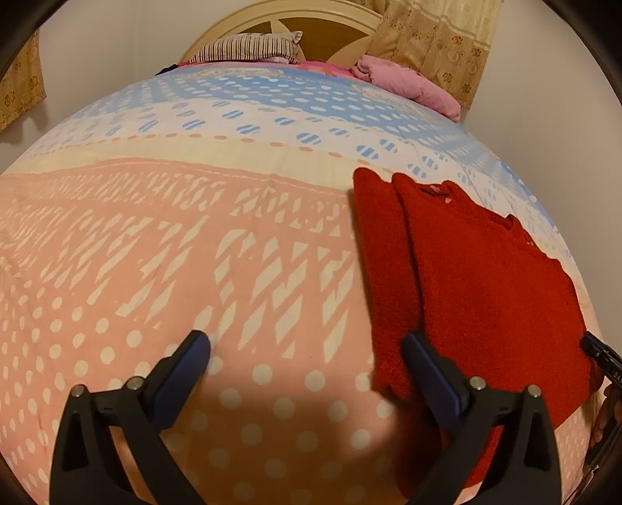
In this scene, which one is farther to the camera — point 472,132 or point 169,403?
point 472,132

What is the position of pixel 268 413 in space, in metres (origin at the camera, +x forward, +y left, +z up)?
(0.088, 0.015, -0.064)

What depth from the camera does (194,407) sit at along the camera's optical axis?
3.26 inches

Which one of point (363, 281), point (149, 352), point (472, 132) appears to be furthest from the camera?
point (472, 132)

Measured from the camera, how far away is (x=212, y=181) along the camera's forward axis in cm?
17.7

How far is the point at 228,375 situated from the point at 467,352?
0.381 ft

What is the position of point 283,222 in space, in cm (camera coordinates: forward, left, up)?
(16.1, 1.4, 3.0)

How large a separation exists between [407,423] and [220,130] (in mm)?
320

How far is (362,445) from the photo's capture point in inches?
3.26

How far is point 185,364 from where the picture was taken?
0.258 feet

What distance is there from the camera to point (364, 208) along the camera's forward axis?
6.23 inches

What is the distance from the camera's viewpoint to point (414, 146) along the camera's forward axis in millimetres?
331

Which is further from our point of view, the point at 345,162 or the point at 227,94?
the point at 227,94

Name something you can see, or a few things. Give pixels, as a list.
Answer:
- round headboard (287, 19)

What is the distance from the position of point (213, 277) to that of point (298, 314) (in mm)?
51

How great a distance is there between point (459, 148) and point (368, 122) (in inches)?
11.32

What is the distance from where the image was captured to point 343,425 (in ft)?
0.291

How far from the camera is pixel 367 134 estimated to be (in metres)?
0.309
